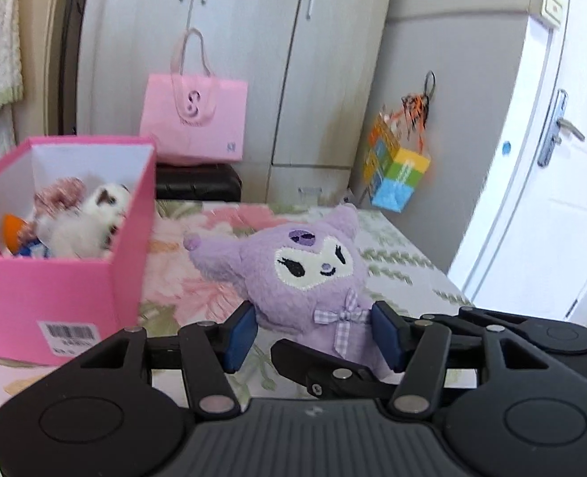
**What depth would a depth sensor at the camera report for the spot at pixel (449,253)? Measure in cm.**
81.1

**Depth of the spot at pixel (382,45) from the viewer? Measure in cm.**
111.1

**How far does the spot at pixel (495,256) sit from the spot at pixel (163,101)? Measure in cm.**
106.1

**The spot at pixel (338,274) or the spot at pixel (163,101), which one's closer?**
spot at pixel (338,274)

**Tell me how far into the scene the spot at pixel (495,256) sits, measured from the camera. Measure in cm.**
81.8

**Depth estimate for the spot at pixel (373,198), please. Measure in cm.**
94.3

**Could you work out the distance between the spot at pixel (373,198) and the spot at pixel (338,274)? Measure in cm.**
82.5

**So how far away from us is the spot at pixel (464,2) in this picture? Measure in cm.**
66.9

